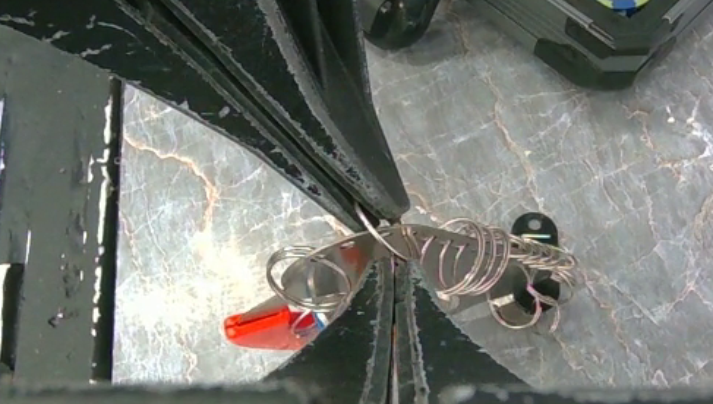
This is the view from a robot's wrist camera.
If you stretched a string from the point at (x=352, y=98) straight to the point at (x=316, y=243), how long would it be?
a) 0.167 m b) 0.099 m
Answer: a
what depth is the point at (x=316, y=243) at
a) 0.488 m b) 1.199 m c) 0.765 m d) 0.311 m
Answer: d
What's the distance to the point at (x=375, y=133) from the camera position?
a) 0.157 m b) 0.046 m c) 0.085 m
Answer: a
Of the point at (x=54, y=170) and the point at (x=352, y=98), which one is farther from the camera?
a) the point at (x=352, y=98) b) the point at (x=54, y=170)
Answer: b
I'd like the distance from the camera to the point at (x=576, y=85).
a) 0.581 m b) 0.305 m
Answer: b
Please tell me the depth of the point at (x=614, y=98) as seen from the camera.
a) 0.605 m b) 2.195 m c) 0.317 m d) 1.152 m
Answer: c
